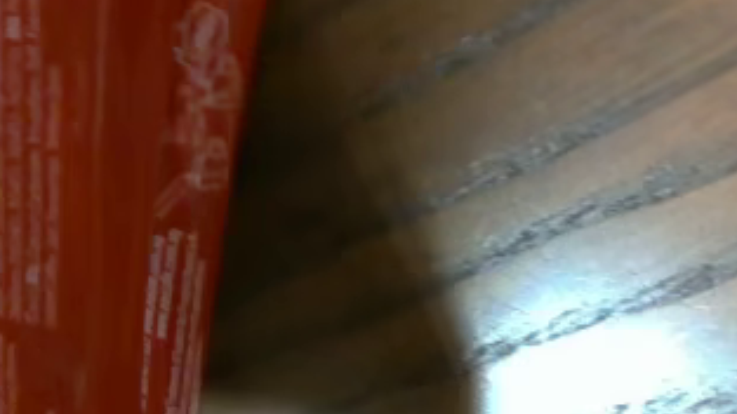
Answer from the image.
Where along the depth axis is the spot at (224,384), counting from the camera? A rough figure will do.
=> About 0.10 metres
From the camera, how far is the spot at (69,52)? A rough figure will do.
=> About 0.08 metres
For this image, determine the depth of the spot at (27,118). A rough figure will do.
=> About 0.08 metres
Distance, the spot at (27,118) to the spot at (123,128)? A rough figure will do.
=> About 0.01 metres
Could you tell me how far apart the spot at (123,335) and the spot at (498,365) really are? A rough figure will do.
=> About 0.05 metres
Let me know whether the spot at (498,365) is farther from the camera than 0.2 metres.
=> No
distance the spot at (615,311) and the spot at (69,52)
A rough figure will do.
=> About 0.07 metres
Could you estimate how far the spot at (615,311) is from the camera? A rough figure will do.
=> About 0.10 metres
